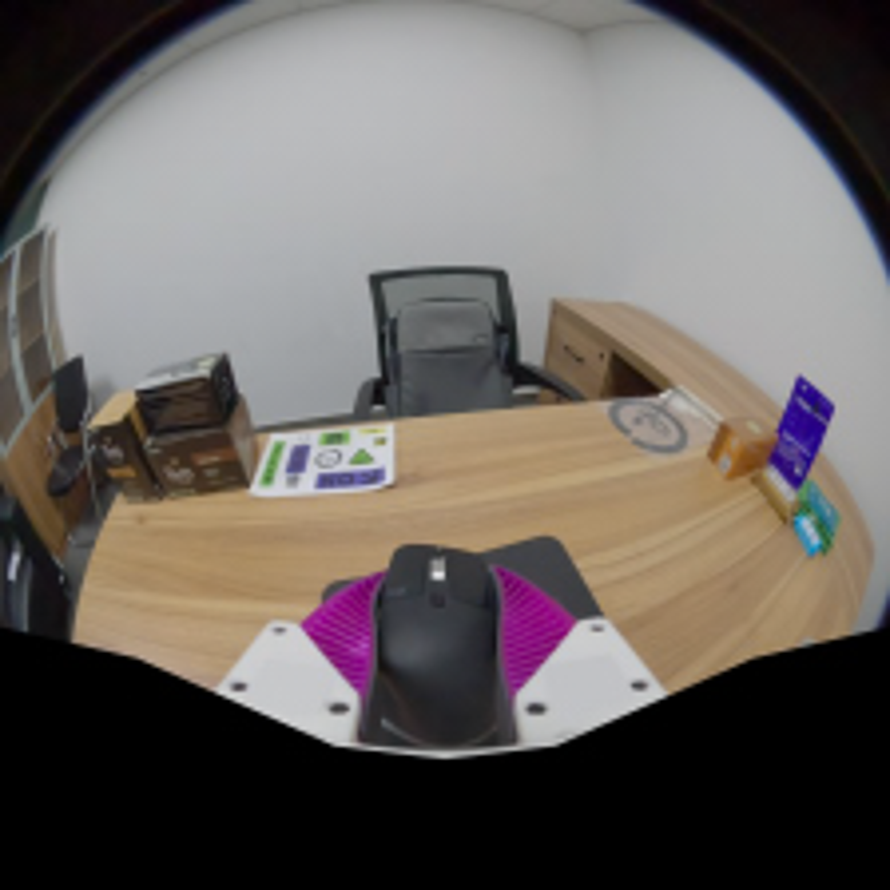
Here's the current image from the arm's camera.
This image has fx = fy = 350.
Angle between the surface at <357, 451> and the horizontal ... 2°
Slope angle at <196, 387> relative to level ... 87°
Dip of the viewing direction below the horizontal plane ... 38°
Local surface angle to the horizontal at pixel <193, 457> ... 88°
